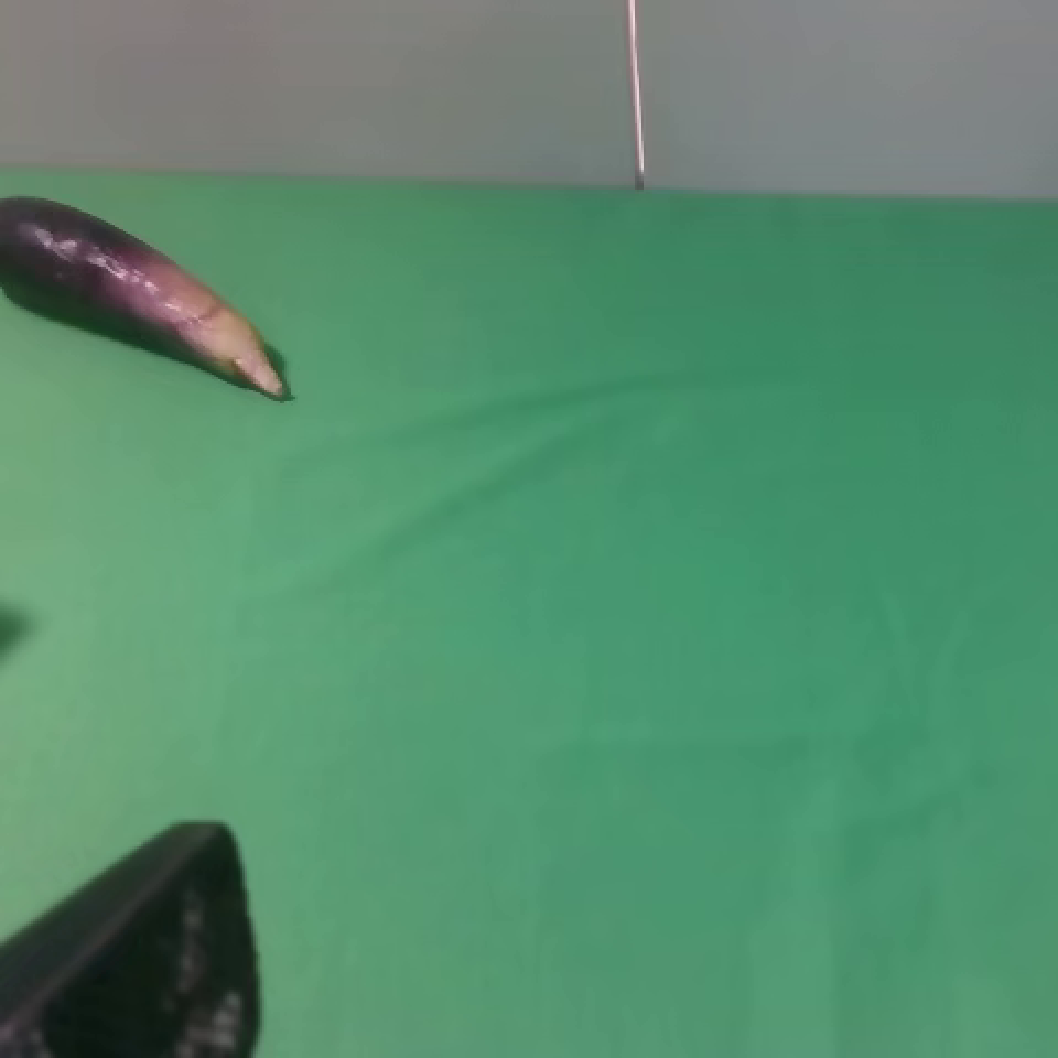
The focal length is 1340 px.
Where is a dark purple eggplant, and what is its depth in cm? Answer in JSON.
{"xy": [71, 263], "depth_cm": 57.4}
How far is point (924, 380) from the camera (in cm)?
57.5
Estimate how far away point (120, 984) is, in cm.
9.0
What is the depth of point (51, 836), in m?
0.415
